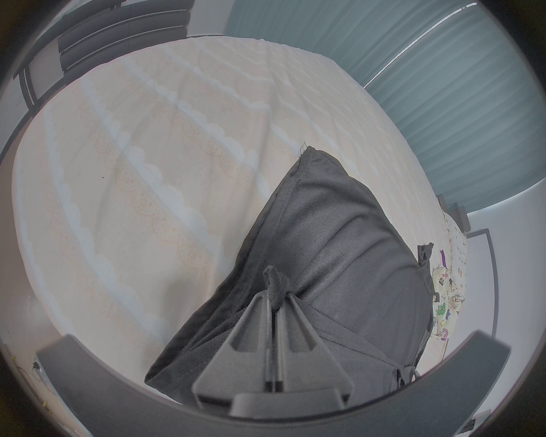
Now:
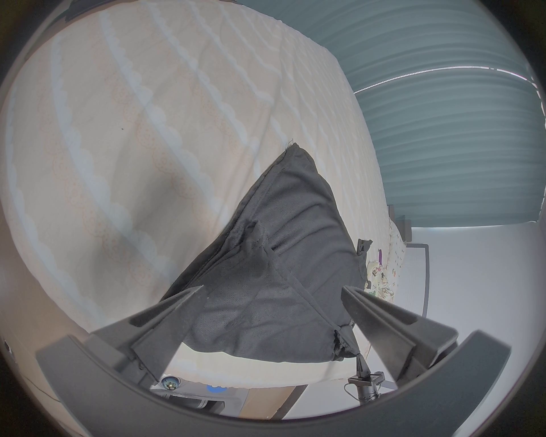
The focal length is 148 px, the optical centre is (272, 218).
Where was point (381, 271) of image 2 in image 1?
[449, 277]
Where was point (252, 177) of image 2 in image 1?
[259, 199]
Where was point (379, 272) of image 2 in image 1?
[446, 279]
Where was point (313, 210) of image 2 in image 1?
[354, 225]
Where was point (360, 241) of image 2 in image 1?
[420, 247]
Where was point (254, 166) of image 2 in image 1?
[258, 186]
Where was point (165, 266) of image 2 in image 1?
[156, 325]
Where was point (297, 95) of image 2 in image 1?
[299, 98]
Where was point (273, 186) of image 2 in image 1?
[291, 205]
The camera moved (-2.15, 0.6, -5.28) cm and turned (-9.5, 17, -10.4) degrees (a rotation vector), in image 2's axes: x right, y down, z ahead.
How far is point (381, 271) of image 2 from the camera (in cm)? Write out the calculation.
Same point in image 1: (449, 277)
Lens distortion: too large to triangulate
Depth by eye ≈ 56.1 cm
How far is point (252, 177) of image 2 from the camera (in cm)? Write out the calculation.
Same point in image 1: (259, 199)
Lens distortion: small
With the camera's turn undone = (259, 199) rotated by (9.5, -17, 10.4) degrees = (217, 164)
Shift in x = 217 − 252 = -35 px
Pixels from centre = 217 − 272 = -55 px
Depth = (focal length × move right − pixels from centre × move ahead) / shift = (148 × (-2.15) − (-55) × (-5.28)) / (-35) = (-318.2 − 290.4) / (-35) = -608.6 / (-35) = 17.4 cm
